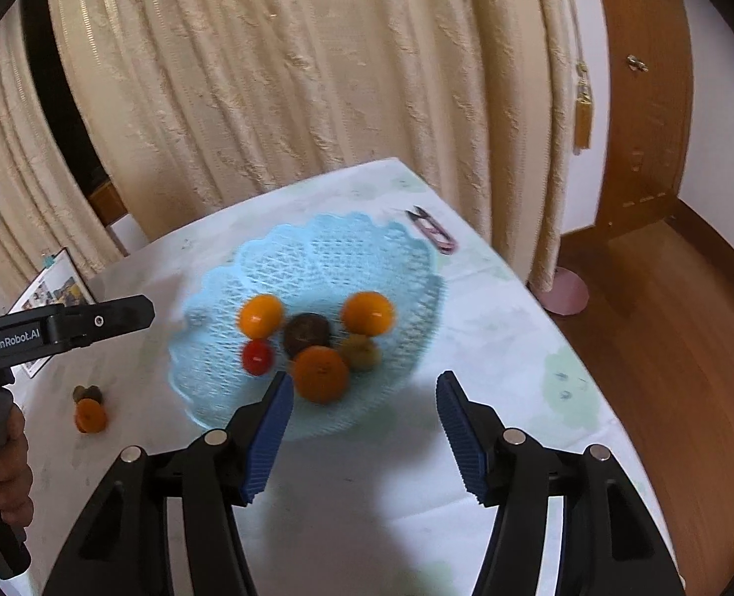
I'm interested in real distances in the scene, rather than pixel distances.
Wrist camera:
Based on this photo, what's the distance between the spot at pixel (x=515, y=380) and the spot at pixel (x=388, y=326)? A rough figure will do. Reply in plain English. The 3D distance between the spot at pixel (x=515, y=380) and the spot at pixel (x=388, y=326) comes to 10 centimetres.
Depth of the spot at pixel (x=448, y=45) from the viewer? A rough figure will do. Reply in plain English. The depth of the spot at pixel (x=448, y=45) is 50 centimetres.
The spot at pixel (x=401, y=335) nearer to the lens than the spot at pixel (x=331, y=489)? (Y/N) N
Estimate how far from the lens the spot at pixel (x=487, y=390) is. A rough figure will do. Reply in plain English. Relative to the camera, the spot at pixel (x=487, y=390) sits at a depth of 19 centimetres.
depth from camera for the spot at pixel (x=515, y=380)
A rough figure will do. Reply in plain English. Measured from the camera, the spot at pixel (x=515, y=380) is 19 centimetres away.
